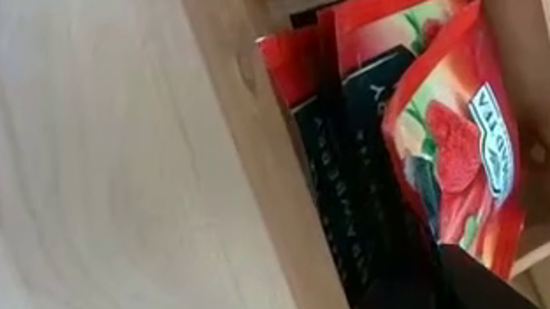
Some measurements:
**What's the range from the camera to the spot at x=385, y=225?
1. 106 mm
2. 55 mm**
1

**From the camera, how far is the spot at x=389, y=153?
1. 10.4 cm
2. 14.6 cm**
1

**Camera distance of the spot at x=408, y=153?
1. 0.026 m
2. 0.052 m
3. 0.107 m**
3

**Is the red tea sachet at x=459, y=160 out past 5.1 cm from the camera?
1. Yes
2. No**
1

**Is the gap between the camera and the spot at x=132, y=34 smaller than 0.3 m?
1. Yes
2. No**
1

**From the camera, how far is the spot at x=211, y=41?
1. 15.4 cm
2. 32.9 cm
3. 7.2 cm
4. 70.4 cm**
1

